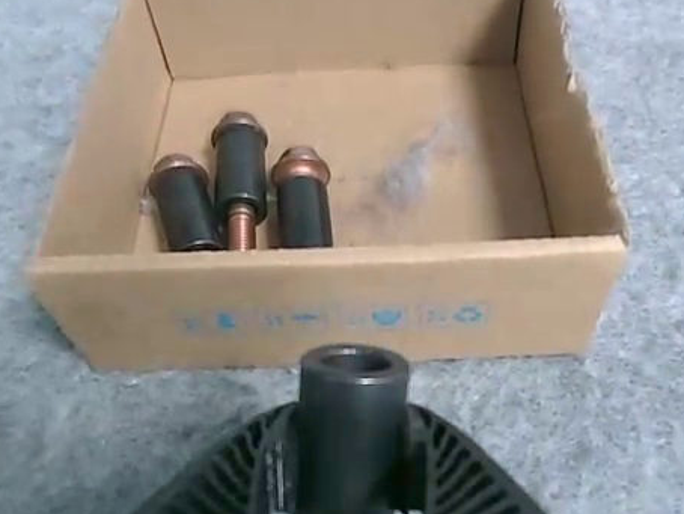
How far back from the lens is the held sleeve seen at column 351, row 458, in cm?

11.5 centimeters

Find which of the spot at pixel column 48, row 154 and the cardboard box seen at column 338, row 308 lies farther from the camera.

The spot at pixel column 48, row 154

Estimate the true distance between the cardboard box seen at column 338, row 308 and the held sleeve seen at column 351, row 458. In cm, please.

7.0 centimeters

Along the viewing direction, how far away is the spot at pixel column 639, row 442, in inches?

7.2 inches

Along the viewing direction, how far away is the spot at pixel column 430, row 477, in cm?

10.4 centimeters

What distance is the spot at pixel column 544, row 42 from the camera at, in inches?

9.6 inches

